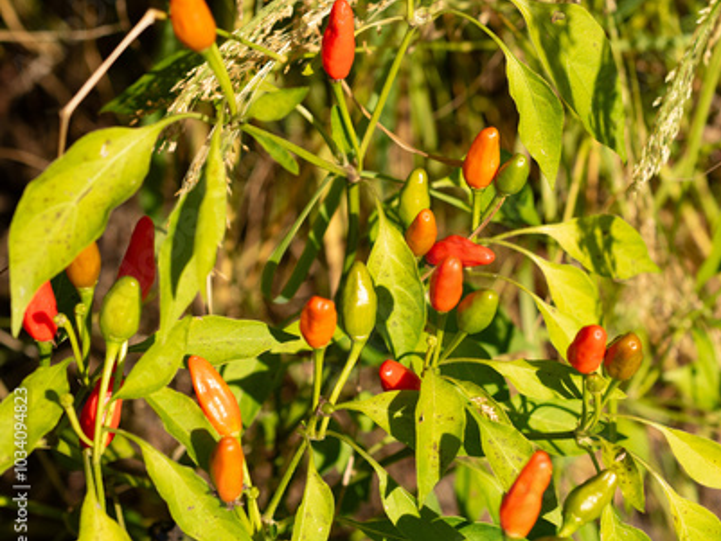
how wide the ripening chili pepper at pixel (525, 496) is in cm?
0.9 cm
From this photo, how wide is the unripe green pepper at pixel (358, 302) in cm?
1.0 cm
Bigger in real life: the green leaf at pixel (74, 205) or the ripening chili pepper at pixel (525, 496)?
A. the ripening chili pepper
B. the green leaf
B
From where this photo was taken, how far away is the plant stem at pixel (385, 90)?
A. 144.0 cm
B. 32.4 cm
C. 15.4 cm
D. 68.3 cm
B
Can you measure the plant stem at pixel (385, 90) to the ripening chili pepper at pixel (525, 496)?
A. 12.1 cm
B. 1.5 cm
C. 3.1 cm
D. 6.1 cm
A
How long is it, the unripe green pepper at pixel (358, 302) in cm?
2.1 cm
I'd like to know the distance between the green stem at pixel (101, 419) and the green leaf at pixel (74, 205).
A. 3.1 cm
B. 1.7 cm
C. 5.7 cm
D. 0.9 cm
C
